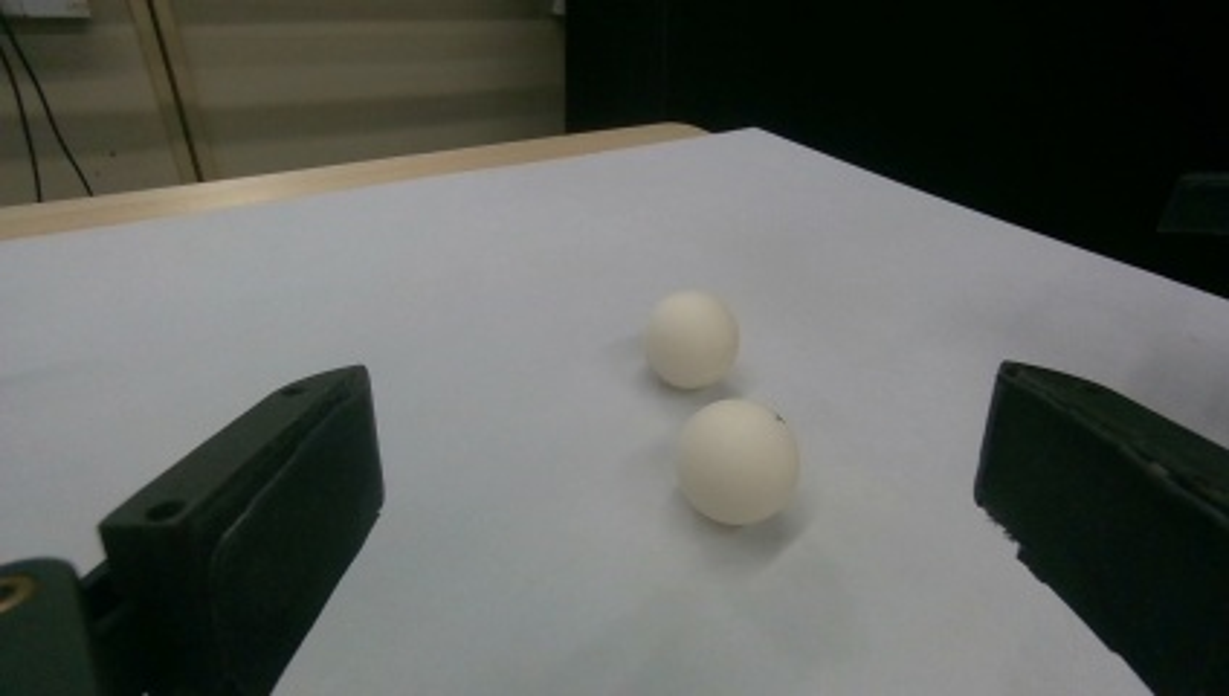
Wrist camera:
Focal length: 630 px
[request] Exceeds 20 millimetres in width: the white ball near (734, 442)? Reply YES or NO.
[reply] YES.
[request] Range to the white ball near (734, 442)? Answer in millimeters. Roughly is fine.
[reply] 187
